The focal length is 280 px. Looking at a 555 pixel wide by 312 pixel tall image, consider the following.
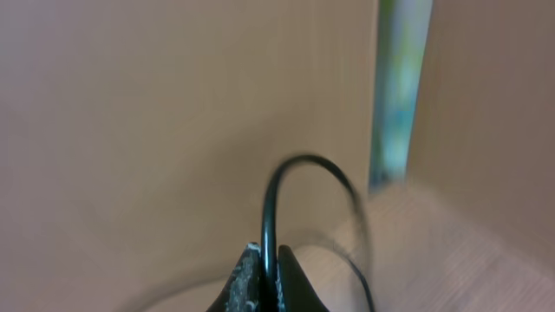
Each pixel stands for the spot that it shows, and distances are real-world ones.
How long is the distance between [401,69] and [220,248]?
0.995 ft

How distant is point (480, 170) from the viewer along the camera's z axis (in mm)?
330

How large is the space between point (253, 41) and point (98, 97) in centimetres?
11.4

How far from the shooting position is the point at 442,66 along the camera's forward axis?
30.0 cm

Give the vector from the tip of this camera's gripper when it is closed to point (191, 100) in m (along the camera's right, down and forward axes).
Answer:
(-0.062, -0.075, 0.115)

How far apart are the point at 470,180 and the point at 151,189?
0.368 m

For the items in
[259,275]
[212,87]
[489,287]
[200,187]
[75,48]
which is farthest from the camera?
[489,287]

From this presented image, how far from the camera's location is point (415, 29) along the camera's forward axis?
1.004ft

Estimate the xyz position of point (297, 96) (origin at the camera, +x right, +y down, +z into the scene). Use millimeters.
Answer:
(22, -55, 268)

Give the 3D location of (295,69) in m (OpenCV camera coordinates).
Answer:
(0.018, -0.076, 0.251)

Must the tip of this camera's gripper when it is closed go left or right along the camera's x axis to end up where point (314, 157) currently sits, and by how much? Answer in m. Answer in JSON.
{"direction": "right", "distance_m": 0.046}

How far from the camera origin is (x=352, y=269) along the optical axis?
38.1 centimetres

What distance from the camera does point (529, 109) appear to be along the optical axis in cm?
25.1

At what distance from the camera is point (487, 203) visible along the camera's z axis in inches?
13.65

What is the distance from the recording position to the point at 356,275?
374mm

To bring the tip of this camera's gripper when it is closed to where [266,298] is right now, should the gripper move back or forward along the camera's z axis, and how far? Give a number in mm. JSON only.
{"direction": "back", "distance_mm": 28}

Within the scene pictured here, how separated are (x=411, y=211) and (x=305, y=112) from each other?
0.833ft

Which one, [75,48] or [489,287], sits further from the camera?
[489,287]

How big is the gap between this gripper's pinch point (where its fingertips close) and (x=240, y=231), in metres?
0.236

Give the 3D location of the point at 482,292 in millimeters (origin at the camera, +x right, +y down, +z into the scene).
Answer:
(244, 163, 328)

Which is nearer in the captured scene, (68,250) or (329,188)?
(68,250)

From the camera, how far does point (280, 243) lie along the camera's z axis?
0.380 meters

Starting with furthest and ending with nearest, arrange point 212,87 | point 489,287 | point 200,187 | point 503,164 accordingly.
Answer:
point 489,287 → point 503,164 → point 200,187 → point 212,87

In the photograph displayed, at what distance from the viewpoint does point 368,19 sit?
27.0cm

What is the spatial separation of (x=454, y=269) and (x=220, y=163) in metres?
0.323

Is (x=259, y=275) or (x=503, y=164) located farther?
(x=503, y=164)

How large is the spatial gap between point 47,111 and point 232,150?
135 mm
